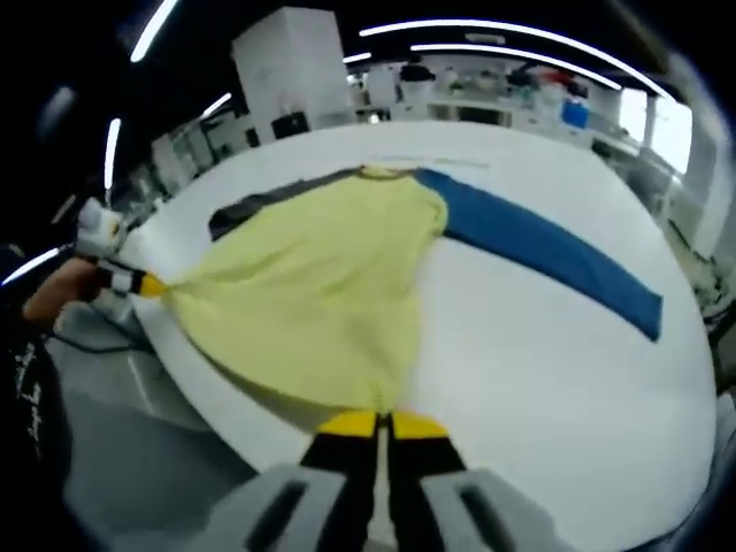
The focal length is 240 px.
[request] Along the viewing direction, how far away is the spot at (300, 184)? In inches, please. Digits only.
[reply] 18.0
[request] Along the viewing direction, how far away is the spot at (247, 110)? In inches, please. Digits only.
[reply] 84.1
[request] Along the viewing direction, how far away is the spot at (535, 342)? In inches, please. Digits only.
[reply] 6.5
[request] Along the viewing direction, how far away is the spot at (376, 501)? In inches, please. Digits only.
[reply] 4.4
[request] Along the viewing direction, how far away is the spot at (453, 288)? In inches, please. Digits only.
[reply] 8.5
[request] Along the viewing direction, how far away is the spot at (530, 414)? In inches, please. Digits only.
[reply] 5.1
